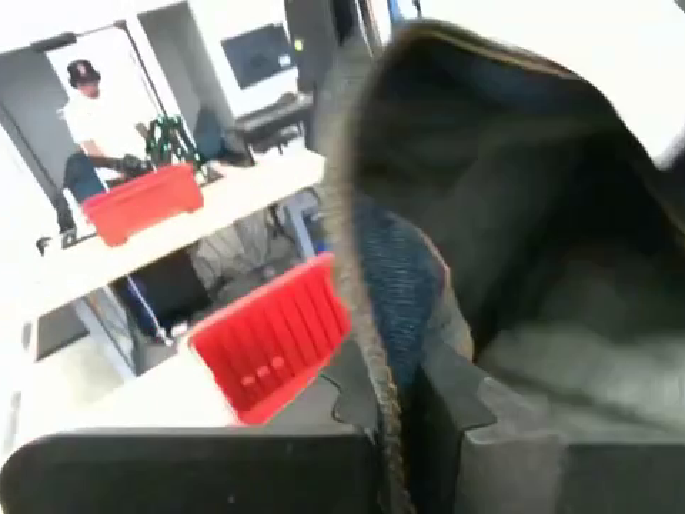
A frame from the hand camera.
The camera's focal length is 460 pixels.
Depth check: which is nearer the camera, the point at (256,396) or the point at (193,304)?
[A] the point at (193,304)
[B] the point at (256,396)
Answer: B
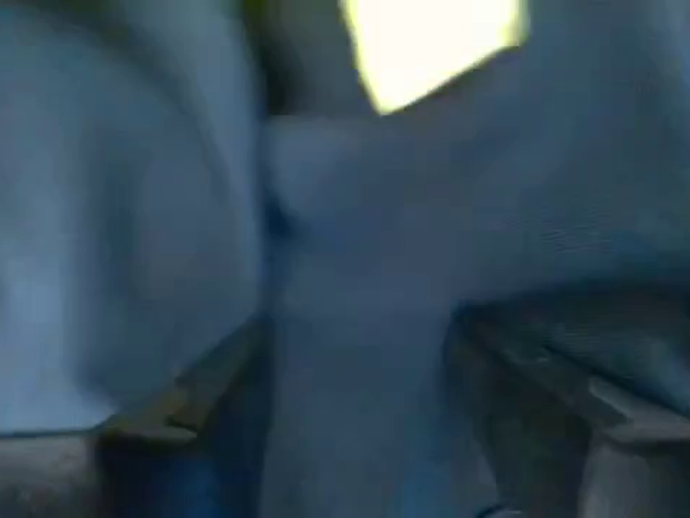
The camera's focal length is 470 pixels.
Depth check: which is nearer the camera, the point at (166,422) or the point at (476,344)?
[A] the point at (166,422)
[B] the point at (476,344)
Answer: A
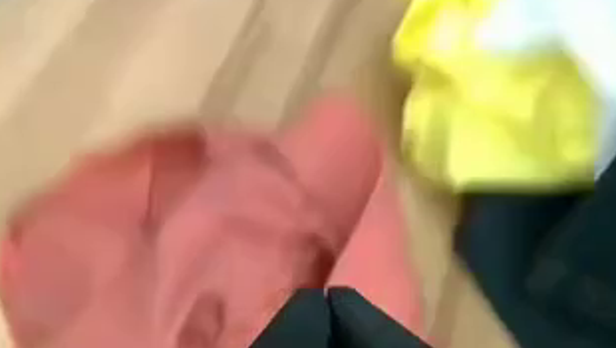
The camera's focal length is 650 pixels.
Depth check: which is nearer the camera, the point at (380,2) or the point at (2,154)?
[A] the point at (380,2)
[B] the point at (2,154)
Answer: B
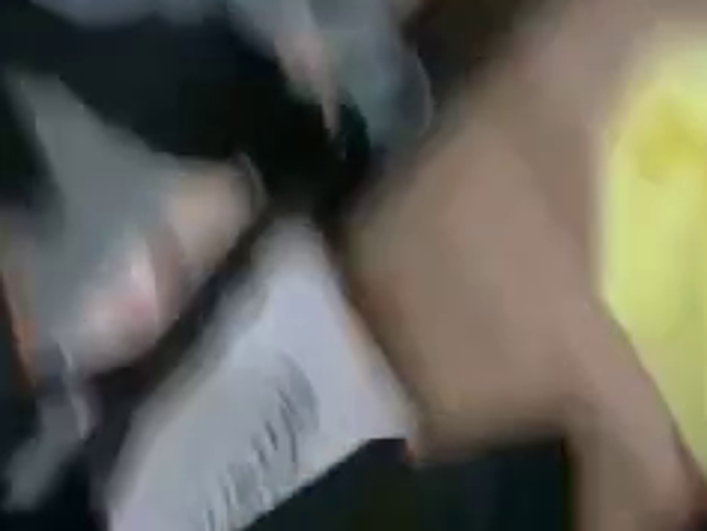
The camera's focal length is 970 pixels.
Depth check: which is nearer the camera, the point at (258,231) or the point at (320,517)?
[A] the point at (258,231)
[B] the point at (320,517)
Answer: B
